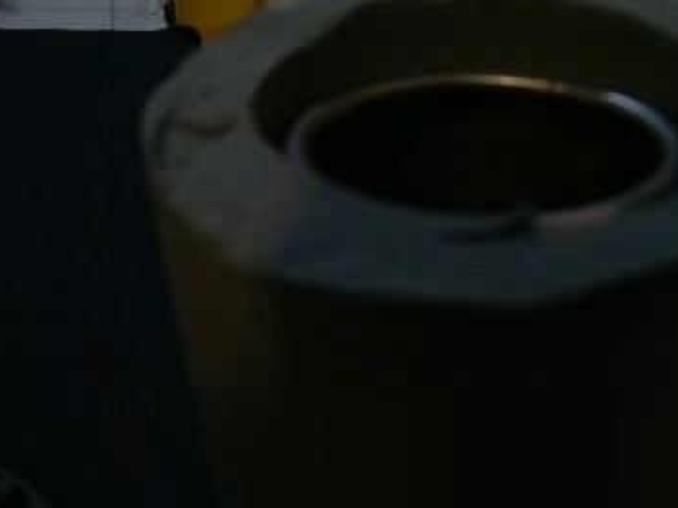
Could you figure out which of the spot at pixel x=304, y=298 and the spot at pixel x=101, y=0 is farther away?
The spot at pixel x=101, y=0
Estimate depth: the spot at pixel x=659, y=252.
Roughly 0.103 m
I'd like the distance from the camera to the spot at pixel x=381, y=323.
Roughly 0.100 m
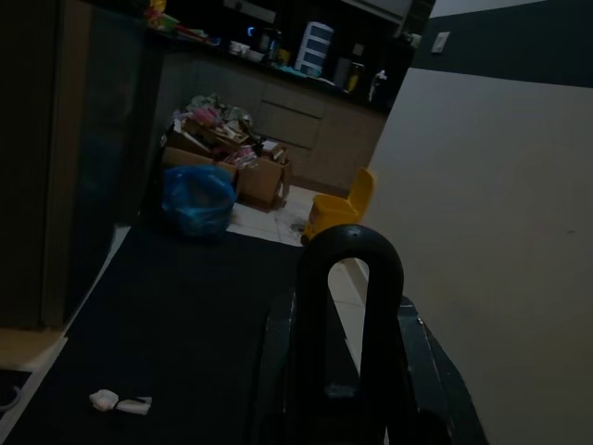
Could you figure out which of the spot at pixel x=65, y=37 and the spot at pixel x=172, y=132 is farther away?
The spot at pixel x=172, y=132
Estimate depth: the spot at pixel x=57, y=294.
Roughly 0.927 m
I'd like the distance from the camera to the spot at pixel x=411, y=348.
Roughly 0.076 m
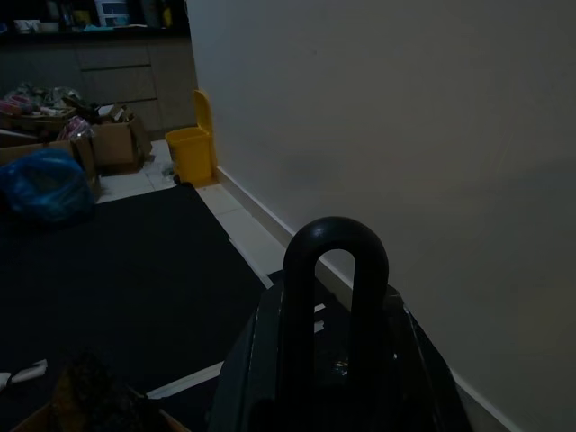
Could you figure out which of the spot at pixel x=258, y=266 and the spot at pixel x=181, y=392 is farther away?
The spot at pixel x=258, y=266
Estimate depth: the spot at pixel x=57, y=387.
Roughly 0.637 m
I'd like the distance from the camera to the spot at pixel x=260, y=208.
Roughly 1.476 m
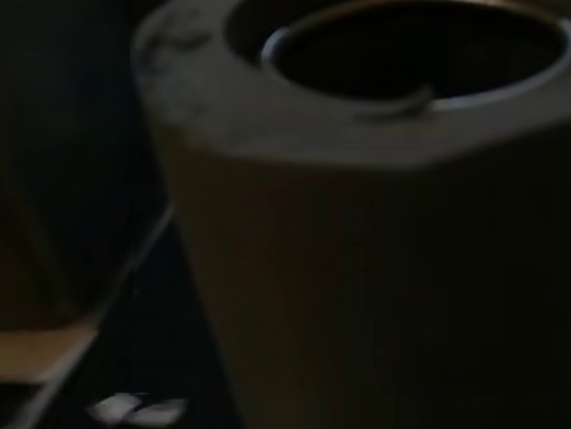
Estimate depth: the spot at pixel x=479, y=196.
Roughly 0.055 m
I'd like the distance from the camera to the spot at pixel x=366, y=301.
Roughly 0.062 m
